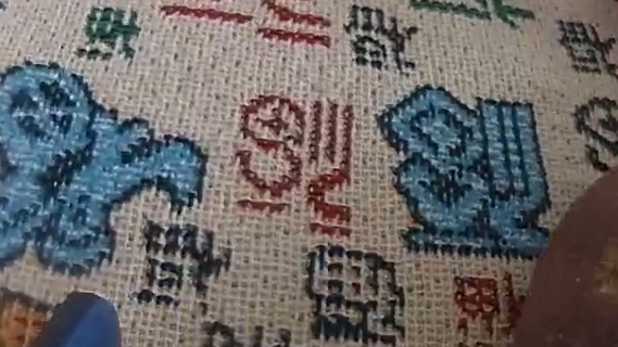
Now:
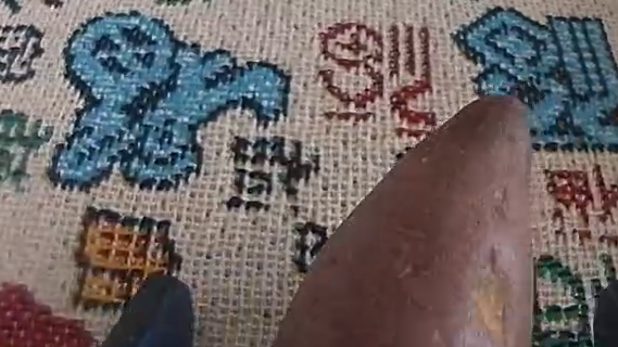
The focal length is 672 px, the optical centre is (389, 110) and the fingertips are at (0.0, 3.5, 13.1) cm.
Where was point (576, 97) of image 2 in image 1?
[495, 194]
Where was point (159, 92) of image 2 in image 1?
[74, 163]
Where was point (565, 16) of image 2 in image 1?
[495, 99]
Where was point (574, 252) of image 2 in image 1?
out of view
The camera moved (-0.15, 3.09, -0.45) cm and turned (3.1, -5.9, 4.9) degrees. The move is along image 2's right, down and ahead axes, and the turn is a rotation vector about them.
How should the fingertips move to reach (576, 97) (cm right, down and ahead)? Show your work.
Match in image 1: (495, 194)
Lens distortion: small
With the camera's turn undone = (495, 194) rotated by (-3.1, 5.9, -4.9) degrees = (577, 221)
Disparity in y = 221 - 97 = 124 px
Pixels from centre = 221 - 110 = 111 px
Depth = (focal length * move down - pixels from centre * move ahead) / disparity = (672 * 3.09 - 111 * (-0.45)) / 124 = (2076.48 - (-49.95)) / 124 = 2126.43 / 124 = 17.1 cm
Right of the camera = (x - centre x) * depth / focal length = (576 - 389) * 17.1 / 672 = 4.8 cm
Down from the camera = (y - centre y) * depth / focal length = (97 - 110) * 17.1 / 672 = -0.3 cm
From the fingertips = (right, down, depth) - fingertips = (4.8, -0.3, 17.1) - (0.0, 3.5, 13.1) = (4.8, -3.8, 4.0) cm
If I closed now, would that point be between the fingertips? no
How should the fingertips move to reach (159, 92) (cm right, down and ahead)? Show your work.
Match in image 1: (74, 163)
Lens distortion: noticeable, but triangulation still works here
With the camera's turn undone = (74, 163) rotated by (-3.1, 5.9, -4.9) degrees = (160, 220)
Disparity in y = 220 - 92 = 128 px
Pixels from centre = 220 - 110 = 110 px
Depth = (focal length * move down - pixels from centre * move ahead) / disparity = (672 * 3.09 - 110 * (-0.45)) / 128 = (2076.48 - (-49.5)) / 128 = 2125.98 / 128 = 16.6 cm
Right of the camera: about -5.9 cm
Down from the camera: about -0.5 cm
From the fingertips = (right, down, depth) - fingertips = (-5.9, -0.5, 16.6) - (0.0, 3.5, 13.1) = (-5.9, -4.0, 3.5) cm
If I closed now, would that point be between the fingertips? no
